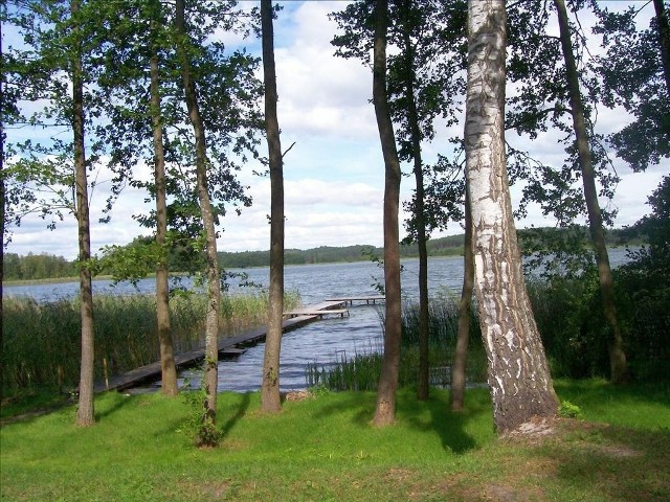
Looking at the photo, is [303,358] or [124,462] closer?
[124,462]

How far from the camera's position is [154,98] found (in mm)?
11227

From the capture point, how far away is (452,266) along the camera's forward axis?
7200 centimetres

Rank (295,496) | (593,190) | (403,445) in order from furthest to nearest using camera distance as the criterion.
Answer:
(593,190) → (403,445) → (295,496)

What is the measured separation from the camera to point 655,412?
8734 mm

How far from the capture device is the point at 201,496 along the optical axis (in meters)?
5.50

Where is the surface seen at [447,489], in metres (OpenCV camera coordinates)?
(0.77, 1.63, 4.66)

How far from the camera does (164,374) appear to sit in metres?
12.3

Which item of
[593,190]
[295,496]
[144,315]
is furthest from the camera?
[144,315]

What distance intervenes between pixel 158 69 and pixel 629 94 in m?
7.87

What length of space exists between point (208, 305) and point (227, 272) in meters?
2.32

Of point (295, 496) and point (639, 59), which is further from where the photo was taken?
point (639, 59)

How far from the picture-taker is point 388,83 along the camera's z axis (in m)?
11.0

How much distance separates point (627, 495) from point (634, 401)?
5818 mm

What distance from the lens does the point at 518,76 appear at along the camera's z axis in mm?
11297

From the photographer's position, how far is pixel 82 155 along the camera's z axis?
35.2ft

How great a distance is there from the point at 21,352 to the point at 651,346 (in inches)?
513

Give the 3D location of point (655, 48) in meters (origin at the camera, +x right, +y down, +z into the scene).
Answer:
(5.46, -3.45, 11.65)

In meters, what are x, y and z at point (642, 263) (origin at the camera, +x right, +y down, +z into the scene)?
(5.61, 0.22, 12.50)

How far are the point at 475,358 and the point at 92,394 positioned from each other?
799cm

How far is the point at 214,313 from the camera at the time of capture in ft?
30.9

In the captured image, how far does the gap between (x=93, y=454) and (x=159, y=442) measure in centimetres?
89

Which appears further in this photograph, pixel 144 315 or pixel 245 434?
pixel 144 315
